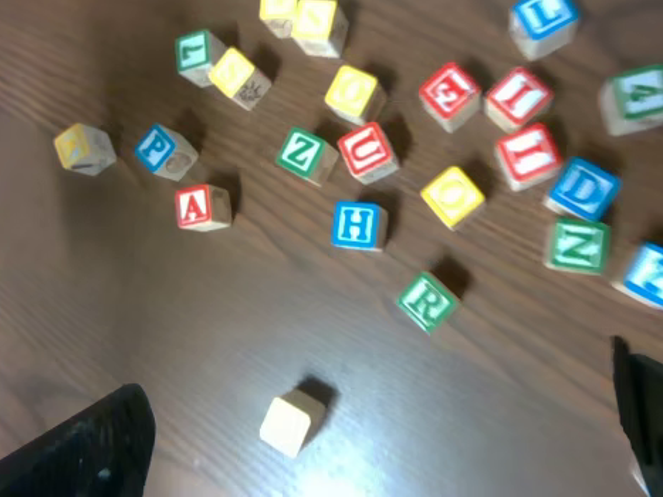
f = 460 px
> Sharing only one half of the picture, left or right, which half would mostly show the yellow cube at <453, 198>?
right
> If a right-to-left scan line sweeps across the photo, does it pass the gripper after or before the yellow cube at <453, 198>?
after
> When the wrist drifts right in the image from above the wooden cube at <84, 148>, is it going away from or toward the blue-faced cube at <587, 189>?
toward
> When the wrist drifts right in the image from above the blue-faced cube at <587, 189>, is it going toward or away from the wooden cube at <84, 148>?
away from
